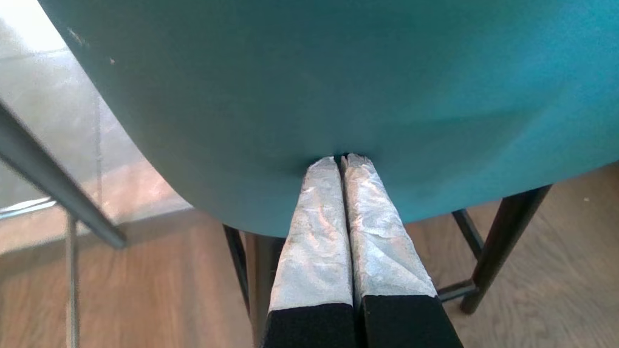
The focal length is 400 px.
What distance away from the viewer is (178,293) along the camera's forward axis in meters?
0.72

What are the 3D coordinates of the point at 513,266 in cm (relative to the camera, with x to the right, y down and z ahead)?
(40.4, 18.4, 76.8)

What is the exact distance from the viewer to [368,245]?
93 mm

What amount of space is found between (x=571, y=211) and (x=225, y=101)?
946 mm

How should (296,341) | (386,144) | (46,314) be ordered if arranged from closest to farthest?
(296,341), (386,144), (46,314)

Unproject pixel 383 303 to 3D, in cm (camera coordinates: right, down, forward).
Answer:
(1.5, 2.7, 7.9)

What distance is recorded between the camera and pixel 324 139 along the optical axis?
129 millimetres

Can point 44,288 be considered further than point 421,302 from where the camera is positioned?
Yes

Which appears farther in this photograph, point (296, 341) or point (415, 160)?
point (415, 160)

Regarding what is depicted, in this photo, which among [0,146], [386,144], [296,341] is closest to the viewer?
[296,341]

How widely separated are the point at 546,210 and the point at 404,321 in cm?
90.8

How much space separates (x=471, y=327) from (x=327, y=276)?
735 mm

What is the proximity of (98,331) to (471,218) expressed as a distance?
0.75 metres

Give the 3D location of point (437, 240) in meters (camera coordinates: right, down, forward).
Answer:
(0.260, 0.136, 0.792)

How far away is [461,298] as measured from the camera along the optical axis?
73.3cm

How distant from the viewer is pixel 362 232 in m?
0.10

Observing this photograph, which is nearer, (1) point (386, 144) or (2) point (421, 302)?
(2) point (421, 302)

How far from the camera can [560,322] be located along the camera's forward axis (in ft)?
2.32

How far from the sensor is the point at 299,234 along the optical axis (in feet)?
0.32

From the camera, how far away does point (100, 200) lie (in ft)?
2.70

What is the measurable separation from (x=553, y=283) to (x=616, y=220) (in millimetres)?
234

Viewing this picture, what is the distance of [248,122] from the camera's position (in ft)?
0.40

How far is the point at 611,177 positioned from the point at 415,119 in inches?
39.83
